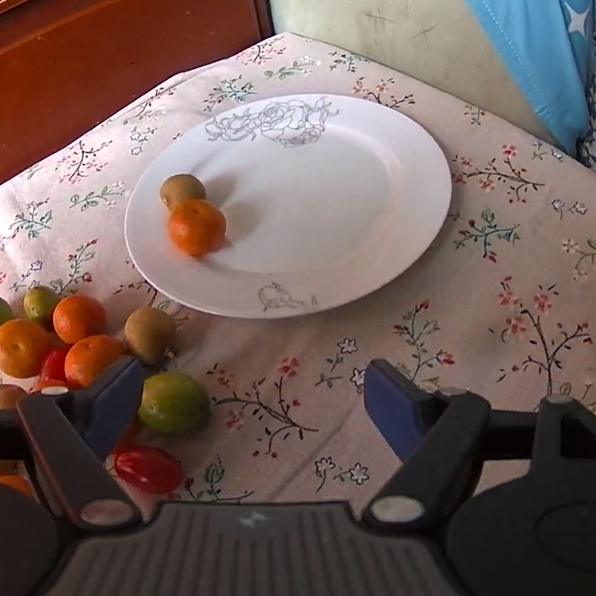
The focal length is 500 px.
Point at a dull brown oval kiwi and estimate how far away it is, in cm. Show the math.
Pixel: (182, 186)
Opposite edges: (160, 196), (202, 183)
Size in pixels = √((202 - 160)² + (196 - 183)²) = 44 px
Real size ≈ 2.7 cm
Depth = focal length × real size / size in pixels = 500 × 2.7 / 44 = 30.7 cm
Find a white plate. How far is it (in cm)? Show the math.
Pixel: (333, 192)
Opposite edges: (124, 231), (451, 181)
Size in pixels = √((451 - 124)² + (231 - 181)²) = 331 px
Real size ≈ 20.0 cm
Depth = focal length × real size / size in pixels = 500 × 20.0 / 331 = 30.2 cm
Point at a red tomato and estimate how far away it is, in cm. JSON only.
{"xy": [145, 467], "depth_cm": 19.1}
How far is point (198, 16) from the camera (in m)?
0.436
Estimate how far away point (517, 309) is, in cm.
22.0
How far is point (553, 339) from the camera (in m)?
0.204
